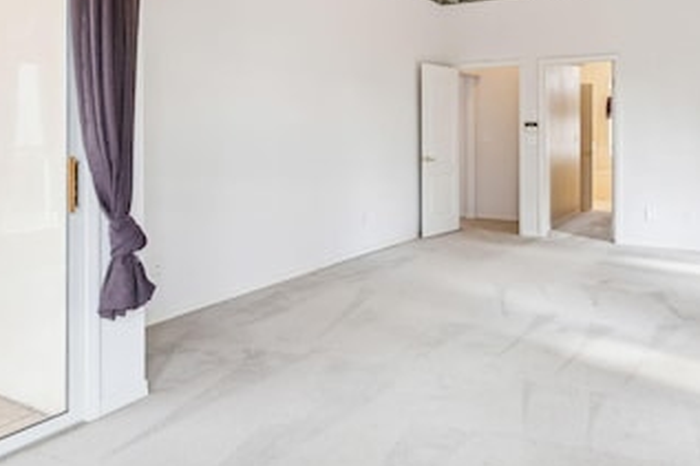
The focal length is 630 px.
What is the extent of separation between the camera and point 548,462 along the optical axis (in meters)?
2.51

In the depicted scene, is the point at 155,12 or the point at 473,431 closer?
the point at 473,431

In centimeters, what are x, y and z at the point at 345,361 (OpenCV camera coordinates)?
(-3, 67, 355)

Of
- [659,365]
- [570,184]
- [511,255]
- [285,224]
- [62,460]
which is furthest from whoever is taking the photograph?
[570,184]

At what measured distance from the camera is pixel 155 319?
4.22 metres

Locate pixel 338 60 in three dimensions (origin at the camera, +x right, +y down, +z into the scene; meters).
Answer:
(-0.11, -1.64, 5.84)

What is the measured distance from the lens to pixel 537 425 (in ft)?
9.21

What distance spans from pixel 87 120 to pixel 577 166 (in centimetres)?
877

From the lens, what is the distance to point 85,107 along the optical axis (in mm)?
2542

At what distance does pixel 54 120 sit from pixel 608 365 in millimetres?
2992

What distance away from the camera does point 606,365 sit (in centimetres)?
348

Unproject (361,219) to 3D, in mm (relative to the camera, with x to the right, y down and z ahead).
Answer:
(105, -158, 6390)

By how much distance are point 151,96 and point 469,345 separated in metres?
2.49

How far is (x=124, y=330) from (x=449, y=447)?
1.49 m

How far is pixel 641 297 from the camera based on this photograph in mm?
4829

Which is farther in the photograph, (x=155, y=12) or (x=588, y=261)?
(x=588, y=261)

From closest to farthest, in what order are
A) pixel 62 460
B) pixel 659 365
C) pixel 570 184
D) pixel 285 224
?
pixel 62 460 → pixel 659 365 → pixel 285 224 → pixel 570 184

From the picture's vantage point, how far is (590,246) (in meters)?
6.91

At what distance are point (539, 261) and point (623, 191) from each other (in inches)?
65.6

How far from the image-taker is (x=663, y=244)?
686 cm

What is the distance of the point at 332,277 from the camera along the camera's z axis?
548 cm

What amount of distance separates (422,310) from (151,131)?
2.19m

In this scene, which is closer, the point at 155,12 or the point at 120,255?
the point at 120,255
